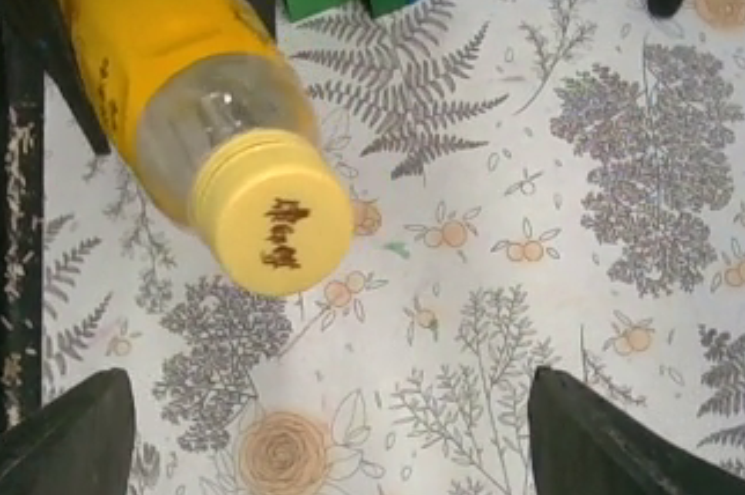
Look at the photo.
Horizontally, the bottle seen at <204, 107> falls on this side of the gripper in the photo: left
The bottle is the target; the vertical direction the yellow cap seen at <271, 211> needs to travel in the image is up.
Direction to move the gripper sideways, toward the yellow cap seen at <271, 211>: left.
